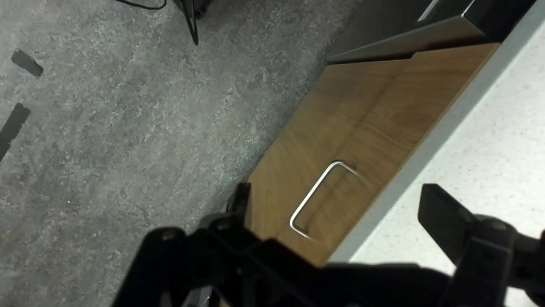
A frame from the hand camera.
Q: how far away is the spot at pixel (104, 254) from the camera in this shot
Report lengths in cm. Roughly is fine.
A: ~122 centimeters
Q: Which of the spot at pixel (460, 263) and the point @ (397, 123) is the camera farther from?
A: the point @ (397, 123)
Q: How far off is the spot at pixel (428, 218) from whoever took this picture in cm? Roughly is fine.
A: ~15 centimeters
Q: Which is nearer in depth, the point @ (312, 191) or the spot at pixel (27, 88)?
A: the point @ (312, 191)
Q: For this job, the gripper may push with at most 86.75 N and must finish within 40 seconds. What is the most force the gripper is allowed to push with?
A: 86.75 N
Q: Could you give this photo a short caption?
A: A gripper hovers near a wooden cabinet front beside a speckled pale countertop.
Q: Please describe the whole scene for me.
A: The view looks down at a tilted angle on a brown wood-grain cabinet front with a bent silver handle, next to a pale speckled countertop. A mottled grey floor fills the left side, with a couple of darker strips on it and a black cable near the top. Black gripper parts reach in along the bottom and right edges.
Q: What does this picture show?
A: It shows a wood-grain cabinet front under a light countertop, with a grey floor to the left and black gripper parts in the foreground.
